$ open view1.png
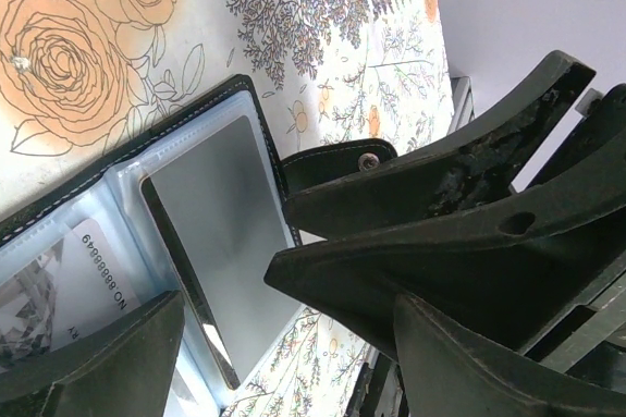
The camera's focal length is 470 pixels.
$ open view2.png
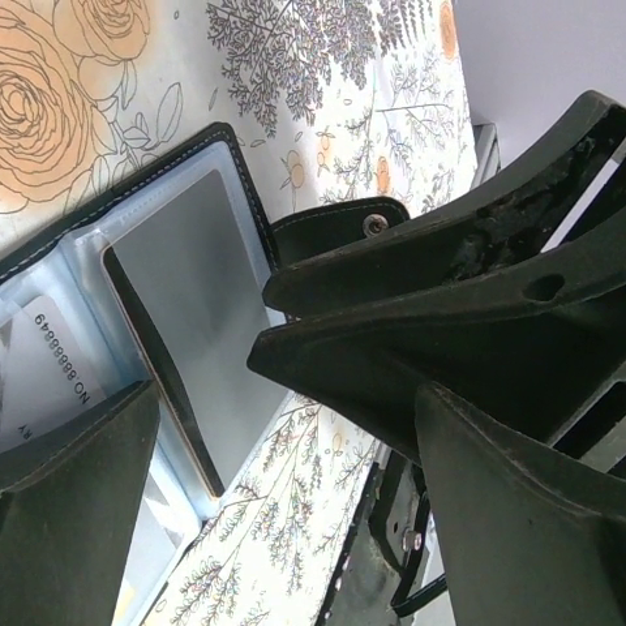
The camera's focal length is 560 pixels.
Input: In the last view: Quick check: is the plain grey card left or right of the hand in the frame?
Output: left
